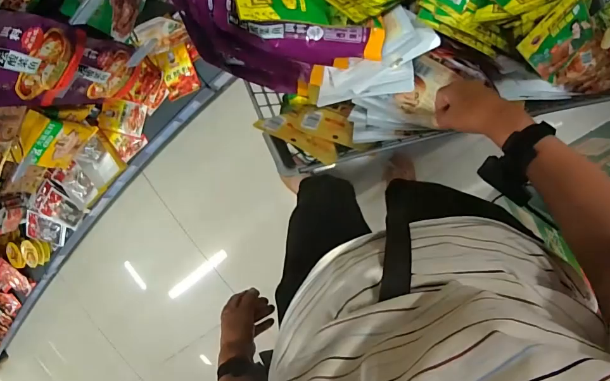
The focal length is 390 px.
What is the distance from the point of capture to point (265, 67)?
57.2 centimetres

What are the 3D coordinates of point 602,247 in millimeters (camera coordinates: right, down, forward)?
(276, 50, 283)

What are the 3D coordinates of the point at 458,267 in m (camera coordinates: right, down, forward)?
(0.133, 0.067, 0.317)

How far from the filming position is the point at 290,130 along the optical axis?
598 millimetres

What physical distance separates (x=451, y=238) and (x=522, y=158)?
12.3 cm

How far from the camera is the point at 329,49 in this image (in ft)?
1.86

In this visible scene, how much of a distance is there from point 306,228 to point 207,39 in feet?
1.61

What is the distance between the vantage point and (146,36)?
0.85 m

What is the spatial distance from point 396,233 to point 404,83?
29.2 centimetres

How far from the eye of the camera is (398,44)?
0.57 m

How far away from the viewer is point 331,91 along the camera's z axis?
0.64 meters

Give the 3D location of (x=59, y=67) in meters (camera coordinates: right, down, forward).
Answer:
(-0.504, -0.256, 0.652)

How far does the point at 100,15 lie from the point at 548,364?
830 mm

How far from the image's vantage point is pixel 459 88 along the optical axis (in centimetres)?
45.6

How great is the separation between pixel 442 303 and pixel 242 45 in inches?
16.63

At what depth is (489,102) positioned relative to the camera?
16.77 inches

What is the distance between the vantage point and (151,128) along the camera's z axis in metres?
1.24
